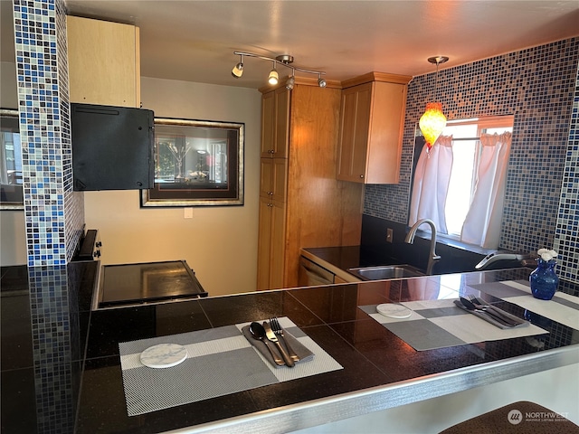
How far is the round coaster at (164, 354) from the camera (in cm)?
109.5
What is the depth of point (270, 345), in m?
1.228
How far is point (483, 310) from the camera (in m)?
1.528
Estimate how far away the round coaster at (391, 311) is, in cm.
149.8
